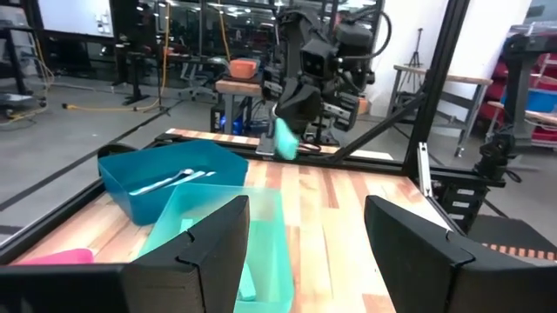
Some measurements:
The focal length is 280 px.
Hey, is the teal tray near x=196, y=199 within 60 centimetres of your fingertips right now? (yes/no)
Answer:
yes
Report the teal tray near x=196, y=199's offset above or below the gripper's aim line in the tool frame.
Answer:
down by 18.5 centimetres
